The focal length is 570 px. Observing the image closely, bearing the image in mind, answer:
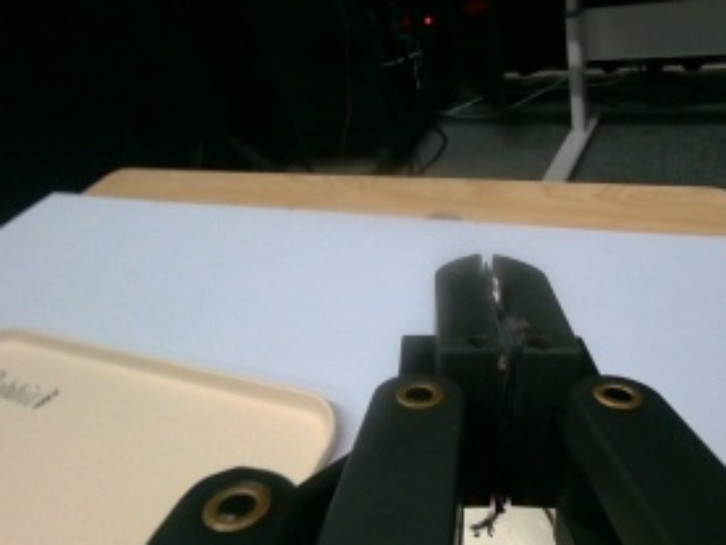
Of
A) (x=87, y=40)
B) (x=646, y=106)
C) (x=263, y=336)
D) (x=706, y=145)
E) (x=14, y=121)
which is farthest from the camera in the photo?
(x=646, y=106)

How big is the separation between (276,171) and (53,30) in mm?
698

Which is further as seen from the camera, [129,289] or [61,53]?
[61,53]

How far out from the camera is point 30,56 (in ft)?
3.989

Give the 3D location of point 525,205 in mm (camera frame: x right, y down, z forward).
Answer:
(151, -62, 515)

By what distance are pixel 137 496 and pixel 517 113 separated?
1936mm

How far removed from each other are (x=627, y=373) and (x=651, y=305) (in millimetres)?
63

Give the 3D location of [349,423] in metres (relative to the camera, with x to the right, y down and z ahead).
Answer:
(-0.007, 0.093, 0.353)

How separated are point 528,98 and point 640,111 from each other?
433 mm

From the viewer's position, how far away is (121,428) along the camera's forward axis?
0.406 meters

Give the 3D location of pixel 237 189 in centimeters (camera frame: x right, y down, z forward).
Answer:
(-14.7, -9.8, 70.0)

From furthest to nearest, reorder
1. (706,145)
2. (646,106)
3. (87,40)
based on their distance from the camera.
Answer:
(646,106) → (706,145) → (87,40)

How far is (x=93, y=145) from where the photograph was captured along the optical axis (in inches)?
52.93

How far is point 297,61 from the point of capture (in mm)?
1612

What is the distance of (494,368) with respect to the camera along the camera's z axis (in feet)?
0.259

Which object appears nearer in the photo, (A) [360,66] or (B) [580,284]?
(B) [580,284]

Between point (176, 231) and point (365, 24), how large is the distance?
122.3 centimetres

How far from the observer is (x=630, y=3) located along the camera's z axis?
1560 millimetres

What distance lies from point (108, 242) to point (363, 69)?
1181 mm

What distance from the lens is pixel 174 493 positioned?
1.145 ft

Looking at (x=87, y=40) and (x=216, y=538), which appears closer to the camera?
(x=216, y=538)

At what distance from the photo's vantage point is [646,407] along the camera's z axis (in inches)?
2.59

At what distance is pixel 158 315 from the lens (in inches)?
19.88
